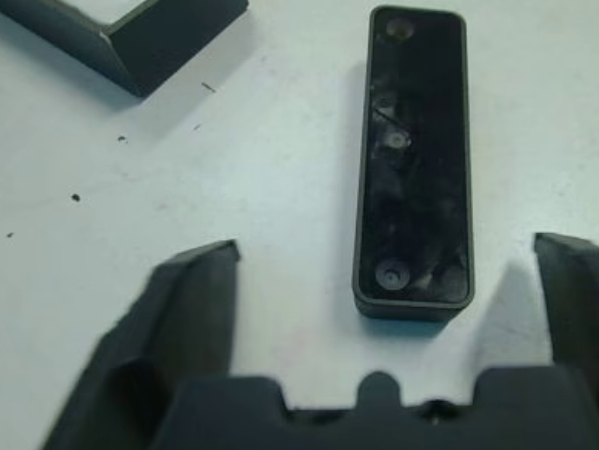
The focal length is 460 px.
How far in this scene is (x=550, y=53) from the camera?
0.14m

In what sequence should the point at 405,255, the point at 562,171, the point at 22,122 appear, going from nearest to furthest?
the point at 405,255 < the point at 562,171 < the point at 22,122

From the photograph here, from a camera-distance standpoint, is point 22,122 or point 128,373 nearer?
point 128,373

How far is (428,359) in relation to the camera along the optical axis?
10.3 centimetres

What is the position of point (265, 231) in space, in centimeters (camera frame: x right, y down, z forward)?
(-0.8, 0.2, 12.3)

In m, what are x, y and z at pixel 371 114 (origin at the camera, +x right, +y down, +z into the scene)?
(0.018, -0.028, 0.118)

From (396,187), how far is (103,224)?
7.4 centimetres

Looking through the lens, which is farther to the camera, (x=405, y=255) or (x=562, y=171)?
(x=562, y=171)

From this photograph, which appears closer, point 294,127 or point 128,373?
point 128,373

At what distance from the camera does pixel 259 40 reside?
0.500 feet

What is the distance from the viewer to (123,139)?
139 millimetres

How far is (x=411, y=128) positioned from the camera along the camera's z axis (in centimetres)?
11.5

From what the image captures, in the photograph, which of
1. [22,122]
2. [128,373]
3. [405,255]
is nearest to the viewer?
[128,373]

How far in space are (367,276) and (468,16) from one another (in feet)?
0.35

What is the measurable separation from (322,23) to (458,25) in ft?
0.15

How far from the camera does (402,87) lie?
121mm

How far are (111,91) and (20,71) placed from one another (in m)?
0.03

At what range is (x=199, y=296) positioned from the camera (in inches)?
3.87

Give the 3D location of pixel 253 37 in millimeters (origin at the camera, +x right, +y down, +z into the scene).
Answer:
(-13, -58, 153)

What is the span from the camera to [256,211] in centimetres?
12.6

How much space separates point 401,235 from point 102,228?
7.5 centimetres

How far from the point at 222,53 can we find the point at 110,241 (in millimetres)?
66

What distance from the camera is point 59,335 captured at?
0.377 feet
